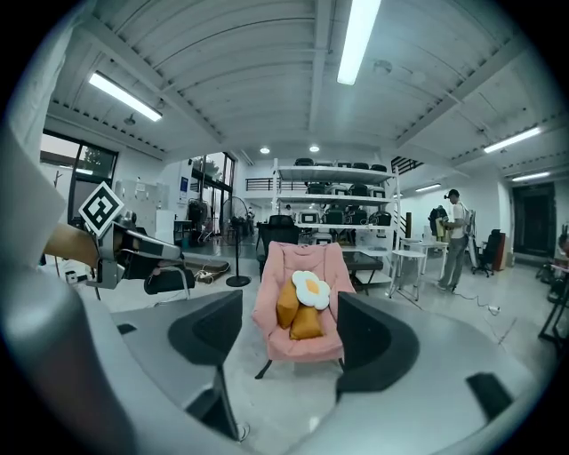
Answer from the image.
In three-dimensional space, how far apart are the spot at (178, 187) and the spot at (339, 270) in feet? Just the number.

16.0

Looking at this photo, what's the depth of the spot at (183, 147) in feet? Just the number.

8.5

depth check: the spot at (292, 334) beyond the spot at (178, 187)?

no

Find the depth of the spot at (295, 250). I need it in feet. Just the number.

3.9

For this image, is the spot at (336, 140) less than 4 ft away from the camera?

no

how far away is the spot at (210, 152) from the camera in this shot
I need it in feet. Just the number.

9.0

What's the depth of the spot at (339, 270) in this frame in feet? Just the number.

3.3

